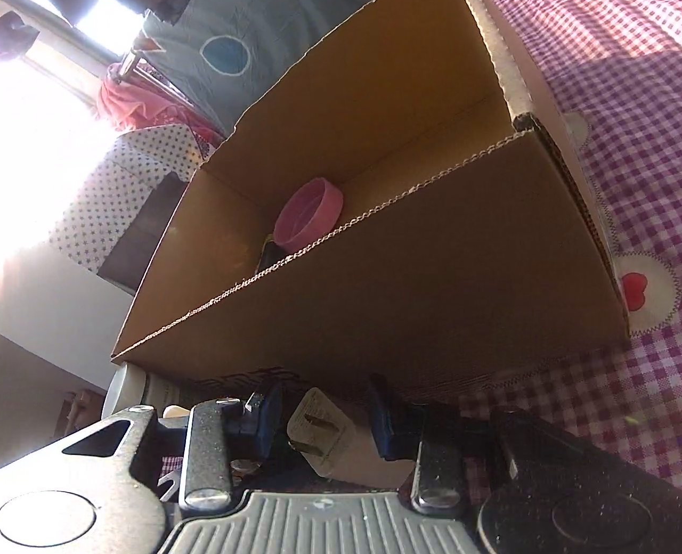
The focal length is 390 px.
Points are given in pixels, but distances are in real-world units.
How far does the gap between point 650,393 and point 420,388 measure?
0.325 ft

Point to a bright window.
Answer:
[114, 25]

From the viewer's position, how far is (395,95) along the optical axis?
0.262 m

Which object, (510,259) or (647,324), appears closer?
(510,259)

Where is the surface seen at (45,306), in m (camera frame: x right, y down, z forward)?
(-0.726, 0.068, 0.783)

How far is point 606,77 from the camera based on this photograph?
0.179 m

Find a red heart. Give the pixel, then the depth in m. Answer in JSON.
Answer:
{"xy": [634, 290], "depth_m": 0.126}

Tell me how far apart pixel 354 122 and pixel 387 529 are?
0.286 m

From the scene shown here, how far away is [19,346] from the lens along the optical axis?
707 mm

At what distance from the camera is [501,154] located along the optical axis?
0.068 metres

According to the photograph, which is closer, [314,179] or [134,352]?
[134,352]

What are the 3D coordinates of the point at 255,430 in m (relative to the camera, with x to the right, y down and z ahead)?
(-0.020, 0.036, 0.087)

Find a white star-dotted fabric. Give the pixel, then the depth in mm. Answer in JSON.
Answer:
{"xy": [113, 191], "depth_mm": 1050}

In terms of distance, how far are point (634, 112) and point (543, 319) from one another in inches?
5.66

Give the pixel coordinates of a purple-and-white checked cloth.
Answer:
(657, 101)

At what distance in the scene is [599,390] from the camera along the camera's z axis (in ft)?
0.392

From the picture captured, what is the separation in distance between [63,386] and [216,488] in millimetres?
1265

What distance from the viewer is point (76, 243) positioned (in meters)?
0.939

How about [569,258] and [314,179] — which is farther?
[314,179]

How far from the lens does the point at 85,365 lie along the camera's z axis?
2.699ft

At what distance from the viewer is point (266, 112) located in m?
0.300
